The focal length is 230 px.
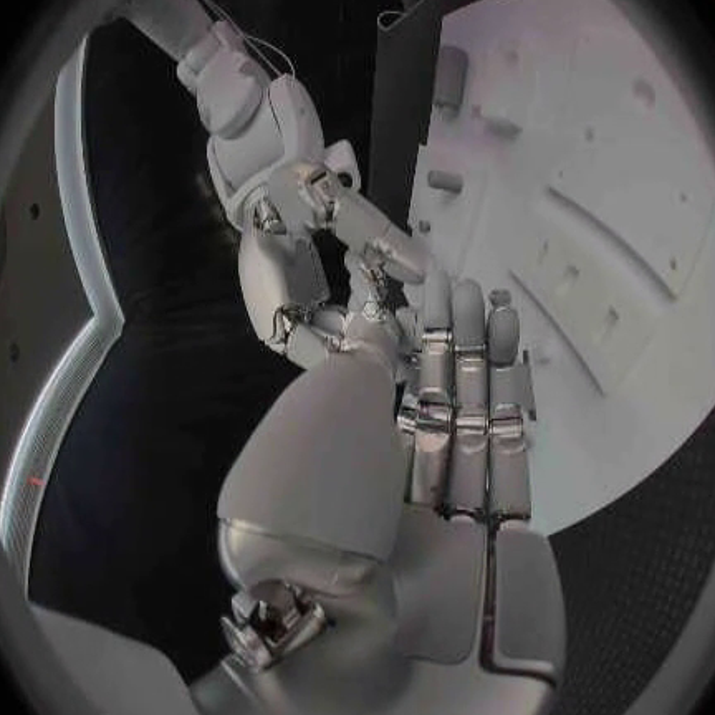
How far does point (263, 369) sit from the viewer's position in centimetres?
91.8

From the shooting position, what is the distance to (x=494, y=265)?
0.604 ft

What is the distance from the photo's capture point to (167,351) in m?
0.985

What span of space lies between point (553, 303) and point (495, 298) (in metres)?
0.053

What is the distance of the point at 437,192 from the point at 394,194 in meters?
0.193

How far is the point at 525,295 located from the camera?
0.500 ft

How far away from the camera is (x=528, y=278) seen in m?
0.143

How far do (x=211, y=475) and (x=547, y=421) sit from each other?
0.858 m

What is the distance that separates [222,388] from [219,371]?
0.094m

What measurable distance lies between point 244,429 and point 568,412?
867 millimetres

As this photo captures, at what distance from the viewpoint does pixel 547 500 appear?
0.133 metres

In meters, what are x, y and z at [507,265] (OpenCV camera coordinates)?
(0.132, -0.067, 0.166)

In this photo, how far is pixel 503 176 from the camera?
0.150m

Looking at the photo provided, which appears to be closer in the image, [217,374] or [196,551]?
[196,551]

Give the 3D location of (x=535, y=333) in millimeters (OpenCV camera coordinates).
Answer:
(143, -17, 146)

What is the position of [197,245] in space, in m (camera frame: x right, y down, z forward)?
(-0.893, -0.503, 1.022)

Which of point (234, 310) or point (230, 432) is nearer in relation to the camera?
point (230, 432)

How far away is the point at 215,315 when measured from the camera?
3.826ft

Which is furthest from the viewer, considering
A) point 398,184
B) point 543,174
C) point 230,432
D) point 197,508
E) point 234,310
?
point 234,310

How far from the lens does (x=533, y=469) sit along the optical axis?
15.1cm

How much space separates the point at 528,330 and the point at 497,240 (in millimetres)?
73

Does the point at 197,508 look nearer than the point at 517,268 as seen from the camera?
No

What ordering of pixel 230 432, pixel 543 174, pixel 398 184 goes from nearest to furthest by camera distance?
pixel 543 174
pixel 398 184
pixel 230 432
